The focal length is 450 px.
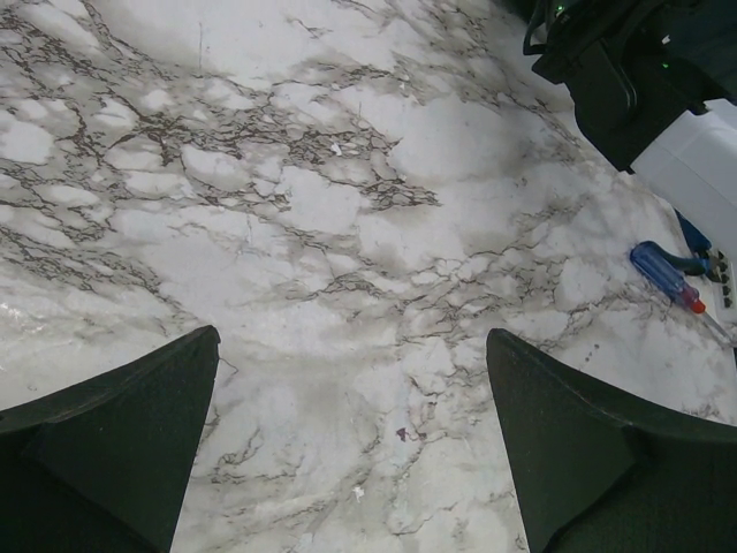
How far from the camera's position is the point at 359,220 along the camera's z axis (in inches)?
12.14

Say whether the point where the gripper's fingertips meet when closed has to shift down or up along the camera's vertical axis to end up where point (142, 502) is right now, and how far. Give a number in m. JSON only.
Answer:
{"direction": "down", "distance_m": 0.031}

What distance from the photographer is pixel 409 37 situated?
358 mm

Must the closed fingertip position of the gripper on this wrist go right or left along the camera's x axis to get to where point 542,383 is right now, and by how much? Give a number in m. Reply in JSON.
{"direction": "right", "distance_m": 0.045}

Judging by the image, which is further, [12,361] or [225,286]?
[225,286]

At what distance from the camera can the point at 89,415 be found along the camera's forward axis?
8.2 centimetres

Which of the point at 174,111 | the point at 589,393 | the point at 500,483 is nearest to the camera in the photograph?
the point at 589,393

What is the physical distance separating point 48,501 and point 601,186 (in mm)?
502

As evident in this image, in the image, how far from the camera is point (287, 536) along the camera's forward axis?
253mm

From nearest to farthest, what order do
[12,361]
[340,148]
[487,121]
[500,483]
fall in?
[12,361] → [340,148] → [500,483] → [487,121]

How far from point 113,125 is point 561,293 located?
36.2cm

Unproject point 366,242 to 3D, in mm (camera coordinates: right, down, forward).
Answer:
(-4, -27, 308)

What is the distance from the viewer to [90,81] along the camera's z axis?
9.34 inches

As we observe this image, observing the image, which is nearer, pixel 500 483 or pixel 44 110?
pixel 44 110

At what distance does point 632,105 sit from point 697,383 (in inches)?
14.52

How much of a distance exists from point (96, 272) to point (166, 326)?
0.043 meters

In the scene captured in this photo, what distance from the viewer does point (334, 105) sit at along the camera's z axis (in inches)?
12.30

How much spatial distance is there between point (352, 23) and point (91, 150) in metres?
0.206

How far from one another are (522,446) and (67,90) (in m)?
0.269

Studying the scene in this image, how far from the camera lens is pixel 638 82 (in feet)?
0.925

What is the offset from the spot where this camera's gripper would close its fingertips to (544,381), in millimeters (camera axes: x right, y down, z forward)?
(45, 3, -50)

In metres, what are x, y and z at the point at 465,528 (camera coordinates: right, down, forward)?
(0.065, 0.172, 0.314)

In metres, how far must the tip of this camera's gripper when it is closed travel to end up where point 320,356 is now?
0.135

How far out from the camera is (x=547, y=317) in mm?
389

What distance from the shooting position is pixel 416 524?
11.59 inches

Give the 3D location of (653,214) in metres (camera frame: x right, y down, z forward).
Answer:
(0.318, -0.076, 0.505)

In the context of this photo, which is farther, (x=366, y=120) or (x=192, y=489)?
(x=366, y=120)
